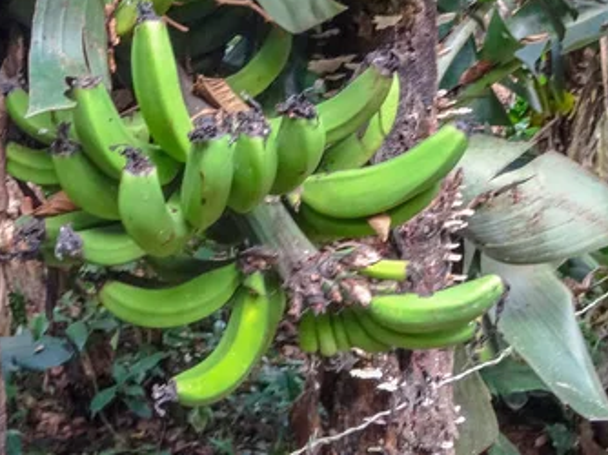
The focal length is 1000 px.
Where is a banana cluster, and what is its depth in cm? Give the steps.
Position in the image: (403, 321)
Edge pixels: (299, 341), (497, 301)
Apparent span = √((497 - 299)² + (341 - 301)²) = 202 px
True span ≈ 21.5 cm
Depth = focal length × true span / apparent span = 1000 × 21.5 / 202 = 106.4 cm
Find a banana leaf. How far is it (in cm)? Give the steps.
Position in the image: (550, 335)
Edge pixels: (488, 257), (597, 417)
Apparent span = √((597 - 488)² + (417 - 257)²) = 194 px
True span ≈ 29.7 cm
Depth = focal length × true span / apparent span = 1000 × 29.7 / 194 = 153.1 cm
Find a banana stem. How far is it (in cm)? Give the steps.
Position in the image: (281, 237)
Edge pixels: (259, 206), (299, 268)
Apparent span = √((299 - 259)² + (268 - 206)²) = 74 px
True span ≈ 8.0 cm
Depth = focal length × true span / apparent span = 1000 × 8.0 / 74 = 108.1 cm
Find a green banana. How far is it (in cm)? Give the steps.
Position in the image: (386, 179)
Edge pixels: (310, 206), (466, 144)
Apparent span = √((466 - 310)² + (206 - 144)²) = 168 px
True span ≈ 18.1 cm
Depth = focal length × true span / apparent span = 1000 × 18.1 / 168 = 107.7 cm
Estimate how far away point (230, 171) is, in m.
0.951
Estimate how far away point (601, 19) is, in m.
1.868
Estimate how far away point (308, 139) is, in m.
0.974
